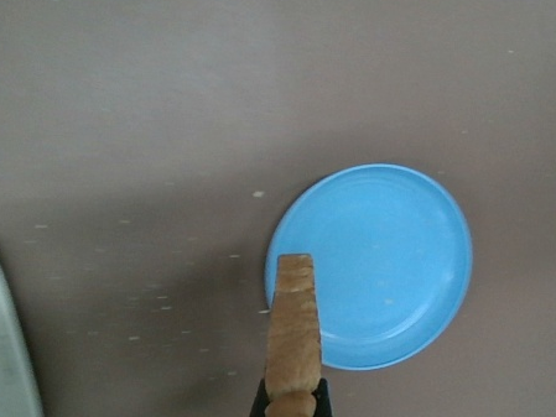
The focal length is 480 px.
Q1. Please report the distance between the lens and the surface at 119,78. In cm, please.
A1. 39.8 cm.

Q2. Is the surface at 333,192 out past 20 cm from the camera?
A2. Yep.

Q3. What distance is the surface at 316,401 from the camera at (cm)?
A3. 14.0 cm.

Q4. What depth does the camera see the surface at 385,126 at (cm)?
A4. 43.9 cm.

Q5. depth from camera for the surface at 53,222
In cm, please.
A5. 40.9 cm.

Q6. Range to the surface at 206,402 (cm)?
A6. 45.9 cm.

